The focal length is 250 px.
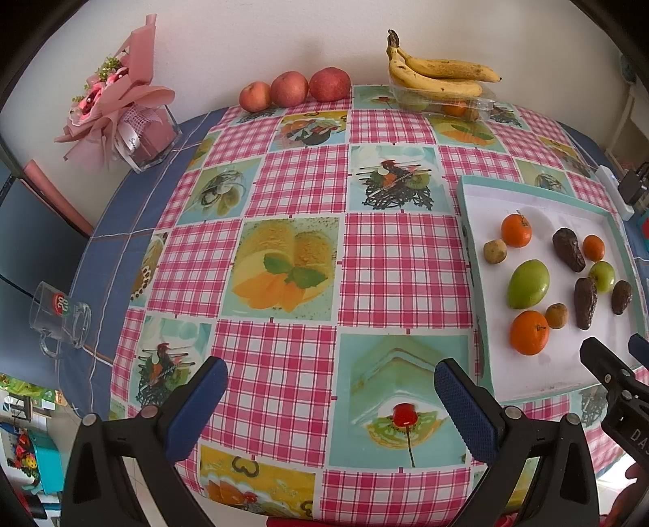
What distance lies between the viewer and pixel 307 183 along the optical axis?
0.290 m

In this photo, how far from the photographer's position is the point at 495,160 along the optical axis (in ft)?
0.851

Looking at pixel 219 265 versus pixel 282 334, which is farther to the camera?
pixel 219 265

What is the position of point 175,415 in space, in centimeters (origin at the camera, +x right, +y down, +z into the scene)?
(-5.0, 4.2, 6.2)

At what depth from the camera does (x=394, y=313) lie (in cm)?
21.1

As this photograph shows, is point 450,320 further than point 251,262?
No

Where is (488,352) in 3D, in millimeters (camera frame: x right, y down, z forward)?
(120, 50, 154)

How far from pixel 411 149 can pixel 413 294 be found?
20.6 cm

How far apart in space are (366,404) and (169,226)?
347 mm

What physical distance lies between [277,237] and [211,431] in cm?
21.1

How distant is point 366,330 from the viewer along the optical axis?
20.9cm

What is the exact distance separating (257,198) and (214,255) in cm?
9.1

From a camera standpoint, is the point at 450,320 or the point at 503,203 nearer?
the point at 450,320

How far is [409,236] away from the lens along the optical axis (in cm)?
23.8

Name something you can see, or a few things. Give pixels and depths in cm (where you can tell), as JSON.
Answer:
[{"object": "shallow tray", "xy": [527, 191], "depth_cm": 21.5}, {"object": "orange", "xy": [529, 332], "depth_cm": 15.2}, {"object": "bench", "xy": [299, 259], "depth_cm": 24.8}, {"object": "green mango", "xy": [527, 284], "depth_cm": 16.6}, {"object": "clear punnet", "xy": [482, 106]}]

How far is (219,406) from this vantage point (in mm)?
195

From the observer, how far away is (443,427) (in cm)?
16.3

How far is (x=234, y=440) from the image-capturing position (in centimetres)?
17.9
